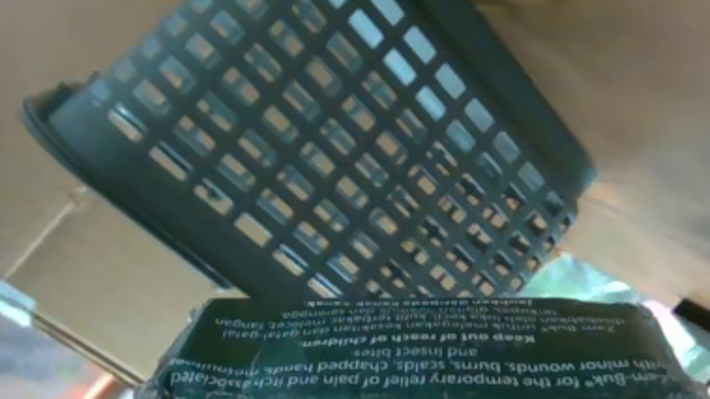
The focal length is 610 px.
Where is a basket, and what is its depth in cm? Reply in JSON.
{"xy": [323, 135], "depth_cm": 43.3}
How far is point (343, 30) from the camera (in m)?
0.421
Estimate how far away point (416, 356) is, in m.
0.070
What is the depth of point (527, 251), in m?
0.533
